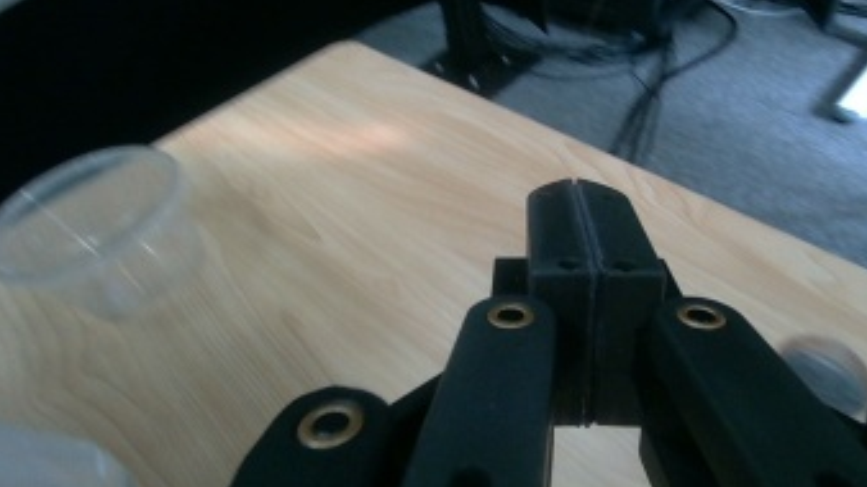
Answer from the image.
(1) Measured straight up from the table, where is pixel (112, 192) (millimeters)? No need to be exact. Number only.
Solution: 47
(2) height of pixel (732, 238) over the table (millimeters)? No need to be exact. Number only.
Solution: 0
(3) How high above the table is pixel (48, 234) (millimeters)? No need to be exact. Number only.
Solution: 48
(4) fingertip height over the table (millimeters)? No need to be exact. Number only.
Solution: 206
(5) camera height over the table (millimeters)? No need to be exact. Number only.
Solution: 292
